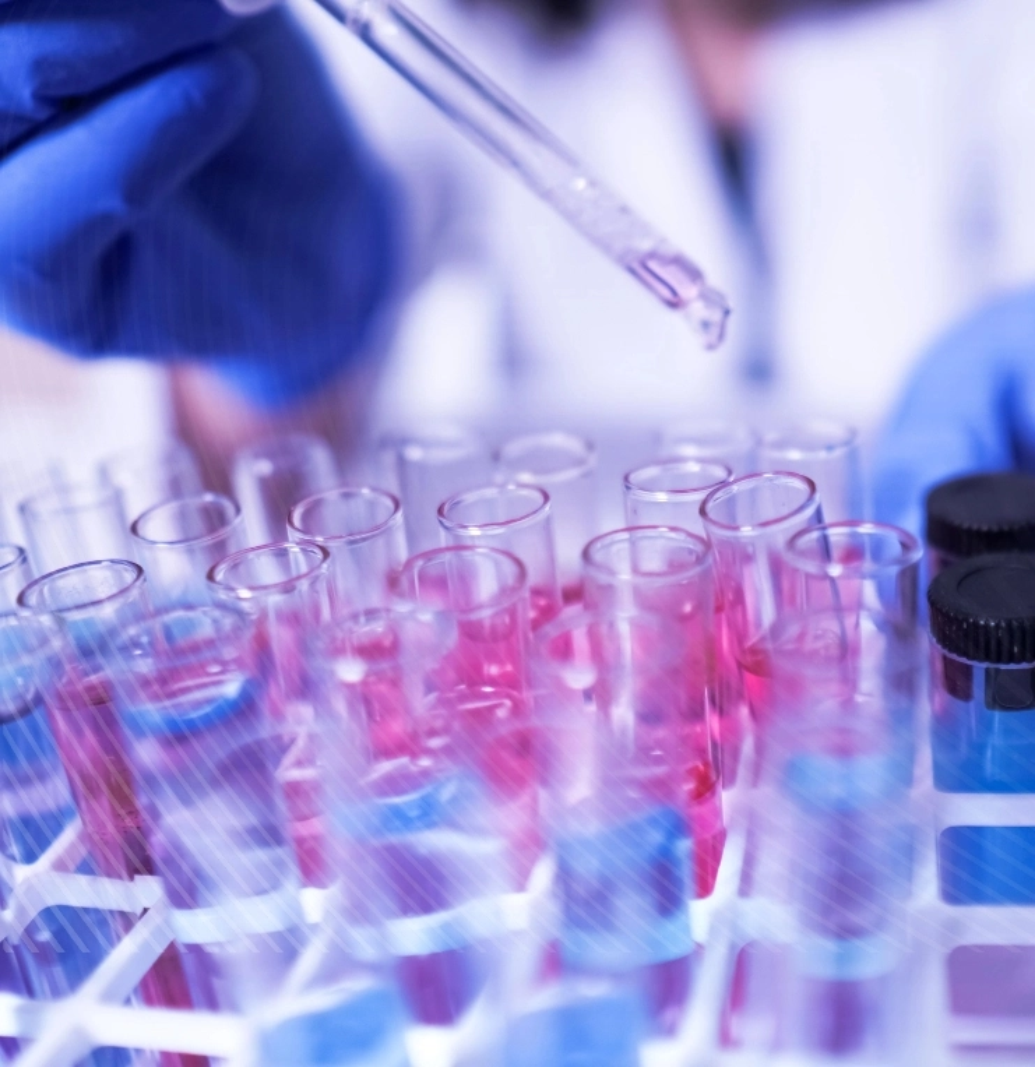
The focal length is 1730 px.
Figure out the length of the test tube rim at [861, 567].
around 0.5 in
